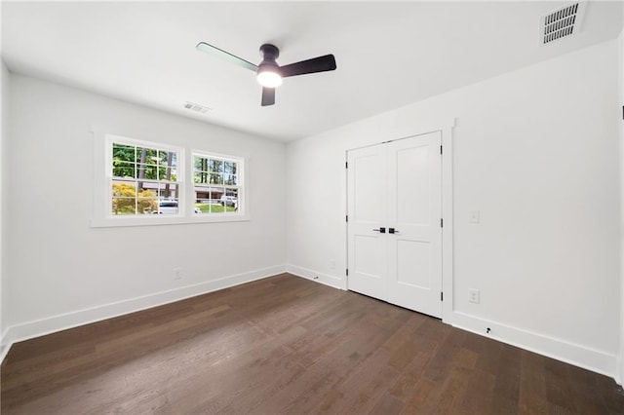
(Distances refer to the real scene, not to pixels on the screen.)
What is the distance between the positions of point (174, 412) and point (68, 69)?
3121 mm

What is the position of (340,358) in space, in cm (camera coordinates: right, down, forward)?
(26, 134, 208)

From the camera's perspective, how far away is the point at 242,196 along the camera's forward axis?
166 inches

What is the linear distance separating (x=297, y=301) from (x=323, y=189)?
188 cm

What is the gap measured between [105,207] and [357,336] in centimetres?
326

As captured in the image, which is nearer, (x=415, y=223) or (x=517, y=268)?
(x=517, y=268)

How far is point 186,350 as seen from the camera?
219 centimetres

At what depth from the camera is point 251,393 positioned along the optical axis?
1690mm

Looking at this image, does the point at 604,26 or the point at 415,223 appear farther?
the point at 415,223

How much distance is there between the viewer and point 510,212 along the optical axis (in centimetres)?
229

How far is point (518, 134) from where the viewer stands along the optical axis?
2.25m

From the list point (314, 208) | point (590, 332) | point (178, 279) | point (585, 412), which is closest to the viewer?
point (585, 412)

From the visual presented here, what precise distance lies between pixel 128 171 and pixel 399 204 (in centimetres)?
357

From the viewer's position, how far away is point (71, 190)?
2.59m

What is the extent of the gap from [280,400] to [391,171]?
2729 millimetres

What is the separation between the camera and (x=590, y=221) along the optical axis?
76.3 inches

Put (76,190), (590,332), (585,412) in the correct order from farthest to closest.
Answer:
(76,190) → (590,332) → (585,412)

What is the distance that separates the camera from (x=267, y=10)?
1.58 meters

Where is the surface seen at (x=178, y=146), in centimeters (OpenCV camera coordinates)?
(-193, -89, 340)

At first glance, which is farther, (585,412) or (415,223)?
(415,223)

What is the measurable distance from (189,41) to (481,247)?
3.33 m

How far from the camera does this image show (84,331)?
8.20 feet

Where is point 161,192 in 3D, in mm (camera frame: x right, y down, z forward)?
(-2135, -214, 3316)
